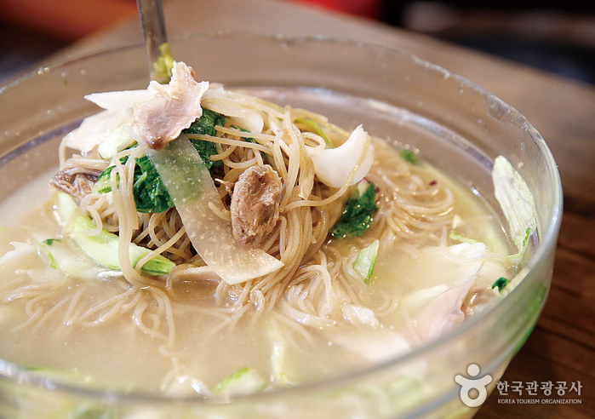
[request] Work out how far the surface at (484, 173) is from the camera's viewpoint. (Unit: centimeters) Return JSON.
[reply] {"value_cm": 36.5}
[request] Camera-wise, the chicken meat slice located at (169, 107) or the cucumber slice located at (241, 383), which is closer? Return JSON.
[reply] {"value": "cucumber slice"}
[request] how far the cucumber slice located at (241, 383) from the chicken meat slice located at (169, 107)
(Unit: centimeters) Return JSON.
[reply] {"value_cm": 12.2}
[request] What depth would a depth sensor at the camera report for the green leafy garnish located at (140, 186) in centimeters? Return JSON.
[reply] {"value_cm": 31.1}
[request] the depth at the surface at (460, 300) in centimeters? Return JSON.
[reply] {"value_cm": 29.5}
